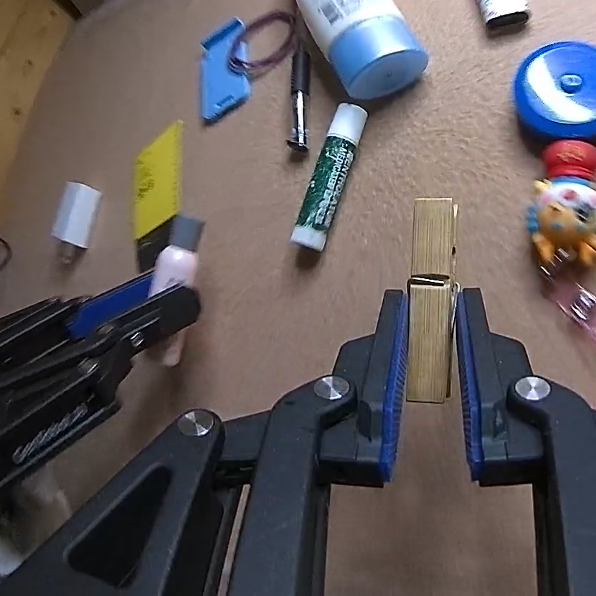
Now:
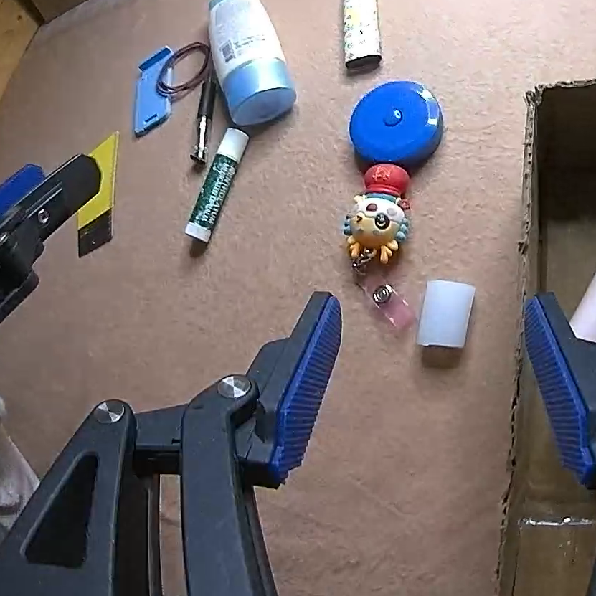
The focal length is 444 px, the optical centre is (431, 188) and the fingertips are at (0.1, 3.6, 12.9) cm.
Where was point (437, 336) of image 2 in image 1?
out of view
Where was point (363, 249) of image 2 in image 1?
[556, 249]
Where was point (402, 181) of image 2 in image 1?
out of view
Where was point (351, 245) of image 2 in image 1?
[539, 245]
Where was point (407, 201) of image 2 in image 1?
out of view
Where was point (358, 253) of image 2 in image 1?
[550, 254]
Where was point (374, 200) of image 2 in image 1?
[568, 186]
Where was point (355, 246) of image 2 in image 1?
[545, 245]
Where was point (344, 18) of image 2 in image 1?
out of view
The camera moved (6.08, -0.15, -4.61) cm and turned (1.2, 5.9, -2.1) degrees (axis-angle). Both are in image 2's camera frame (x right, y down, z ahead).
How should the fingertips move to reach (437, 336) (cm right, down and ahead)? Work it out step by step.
Same point in image 1: out of view, so can't triangulate
Depth by eye ≈ 18.2 cm
Right of the camera ≈ 0.3 cm
Down from the camera ≈ 6.3 cm
Offset = (right, down, depth) − fingertips = (0.3, 6.3, 18.2) − (0.1, 3.6, 12.9) = (0.2, 2.7, 5.3) cm
Is that point where the fingertips would close? no
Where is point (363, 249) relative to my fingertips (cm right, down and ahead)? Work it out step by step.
Same point in image 1: (556, 249)
Lens distortion: small
Without the rotation = (556, 249) rotated by (-1.2, -5.9, 2.1) degrees = (506, 261)
Shift in x = 506 − 363 = 143 px
Pixels from centre = 506 − 431 = 75 px
Depth = (focal length × move right − pixels from centre × move ahead) / shift = (444 × 6.08 − 75 × (-4.61)) / 143 = (2699.52 − (-345.75)) / 143 = 3045.27 / 143 = 21.3 cm
Right of the camera = (x − centre x) × depth / focal length = (363 − 431) × 21.3 / 444 = -3.3 cm
Down from the camera = (y − centre y) × depth / focal length = (249 − 188) × 21.3 / 444 = 2.9 cm
Offset = (right, down, depth) − fingertips = (-3.3, 2.9, 21.3) − (0.1, 3.6, 12.9) = (-3.4, -0.7, 8.4) cm
Is that point where the fingertips would close? no
